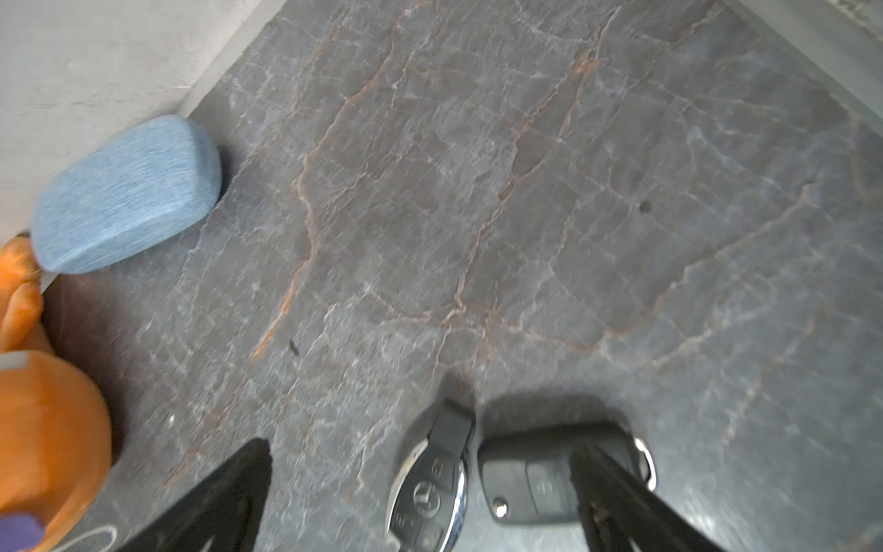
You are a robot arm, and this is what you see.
distance camera to the black car key at [427, 497] - 14.1cm
in-plane offset from the gripper's centerline to the black car key at [427, 497] - right by 0.1cm and down by 5.9cm
